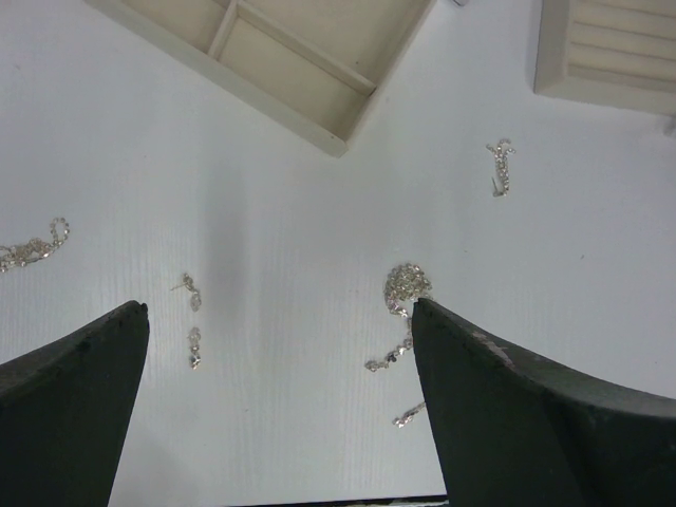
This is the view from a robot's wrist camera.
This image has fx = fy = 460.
> Which half, top or bottom, does the earring occupy after the frame is given a three-quarter turn anticlockwise?
Bottom
> If this picture were projected onto a translucent screen, which side would the earring be on for someone watching from behind it: right or left?
Left
